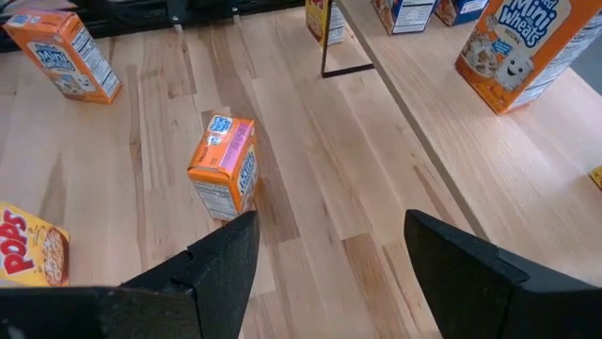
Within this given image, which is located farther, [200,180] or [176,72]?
[176,72]

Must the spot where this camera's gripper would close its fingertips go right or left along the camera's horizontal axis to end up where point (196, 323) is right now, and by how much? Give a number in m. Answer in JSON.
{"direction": "left", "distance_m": 0.033}

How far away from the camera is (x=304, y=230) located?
0.374 m

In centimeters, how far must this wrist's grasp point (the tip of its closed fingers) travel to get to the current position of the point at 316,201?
28.5

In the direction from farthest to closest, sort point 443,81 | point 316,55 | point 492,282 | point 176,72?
1. point 316,55
2. point 176,72
3. point 443,81
4. point 492,282

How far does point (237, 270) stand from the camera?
83 millimetres

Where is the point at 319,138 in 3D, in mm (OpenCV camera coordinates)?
(17, -45, 444)

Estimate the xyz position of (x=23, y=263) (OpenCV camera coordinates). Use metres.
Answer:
(-0.263, 0.086, 0.280)

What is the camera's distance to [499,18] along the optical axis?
0.252 m

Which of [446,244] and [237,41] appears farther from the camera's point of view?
[237,41]

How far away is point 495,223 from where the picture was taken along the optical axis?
0.229 meters

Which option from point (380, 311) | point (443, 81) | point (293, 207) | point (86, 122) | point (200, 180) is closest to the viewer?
point (200, 180)

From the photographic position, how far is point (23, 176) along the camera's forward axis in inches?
15.54

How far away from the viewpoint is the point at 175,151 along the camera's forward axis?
42.4 cm

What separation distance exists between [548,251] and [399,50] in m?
0.229

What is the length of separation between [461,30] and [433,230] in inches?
13.59

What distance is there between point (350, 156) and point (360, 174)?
1.24 inches

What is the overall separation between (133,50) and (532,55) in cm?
57.2

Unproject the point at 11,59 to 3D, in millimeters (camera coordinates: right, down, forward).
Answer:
(-490, -182, 500)

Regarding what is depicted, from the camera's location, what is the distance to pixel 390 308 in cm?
33.2

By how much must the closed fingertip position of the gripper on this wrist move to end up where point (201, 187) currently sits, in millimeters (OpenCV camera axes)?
(-113, -1, 185)

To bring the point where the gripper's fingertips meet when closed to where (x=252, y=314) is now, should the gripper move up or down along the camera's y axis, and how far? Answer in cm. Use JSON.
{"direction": "down", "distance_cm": 13.6}

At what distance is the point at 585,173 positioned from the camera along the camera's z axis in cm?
25.4

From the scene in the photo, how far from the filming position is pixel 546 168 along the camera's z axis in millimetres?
256

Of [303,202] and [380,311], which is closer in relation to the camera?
[380,311]

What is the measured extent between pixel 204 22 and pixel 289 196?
1.271 ft

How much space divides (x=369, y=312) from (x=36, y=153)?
48.0 cm
